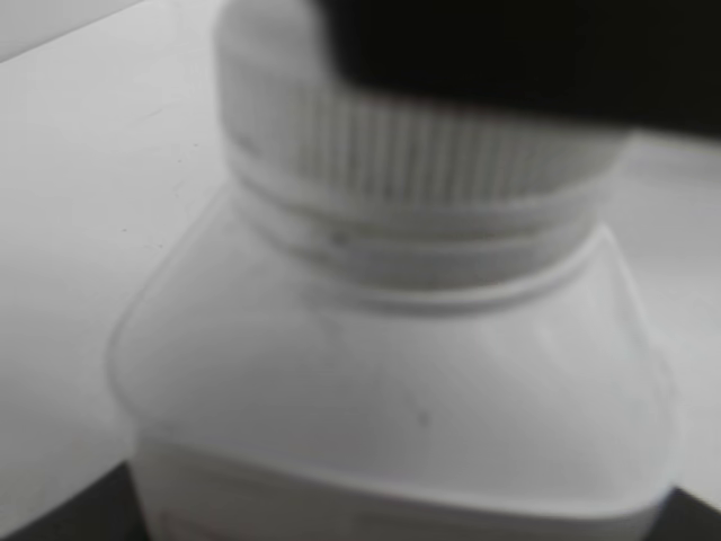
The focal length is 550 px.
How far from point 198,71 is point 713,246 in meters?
0.341

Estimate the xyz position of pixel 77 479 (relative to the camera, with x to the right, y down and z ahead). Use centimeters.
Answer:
(-7.4, 5.9, 14.6)

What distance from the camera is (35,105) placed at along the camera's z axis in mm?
348

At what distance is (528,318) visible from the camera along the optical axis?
198 mm

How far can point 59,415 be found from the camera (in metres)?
0.162

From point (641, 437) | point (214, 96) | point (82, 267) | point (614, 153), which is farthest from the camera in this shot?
point (214, 96)

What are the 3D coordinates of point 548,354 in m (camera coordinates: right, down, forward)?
(0.061, 0.034, 0.183)

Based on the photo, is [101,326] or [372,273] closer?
[101,326]

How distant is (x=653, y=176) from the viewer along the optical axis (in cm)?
29.3

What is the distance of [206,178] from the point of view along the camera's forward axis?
10.95 inches

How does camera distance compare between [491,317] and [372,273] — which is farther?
[372,273]

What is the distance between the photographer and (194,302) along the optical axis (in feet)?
0.649

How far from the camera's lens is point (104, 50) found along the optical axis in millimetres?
442

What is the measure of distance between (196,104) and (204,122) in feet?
0.099

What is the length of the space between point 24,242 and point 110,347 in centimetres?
8.1

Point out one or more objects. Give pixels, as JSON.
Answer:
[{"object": "ribbed cap", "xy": [417, 163]}]

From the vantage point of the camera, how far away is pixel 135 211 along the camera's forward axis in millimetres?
252

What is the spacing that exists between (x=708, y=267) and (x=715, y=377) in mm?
65
